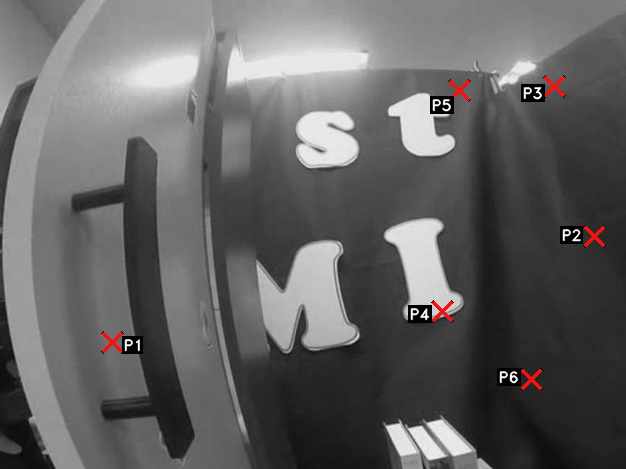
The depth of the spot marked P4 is 95 cm.
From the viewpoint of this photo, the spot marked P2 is 74 cm away.
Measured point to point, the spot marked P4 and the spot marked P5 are 85 cm apart.
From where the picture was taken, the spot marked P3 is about 92 cm away.
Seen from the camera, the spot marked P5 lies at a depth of 123 cm.
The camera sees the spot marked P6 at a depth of 82 cm.
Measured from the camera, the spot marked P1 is 17 cm away.
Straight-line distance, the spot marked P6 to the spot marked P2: 44 cm.
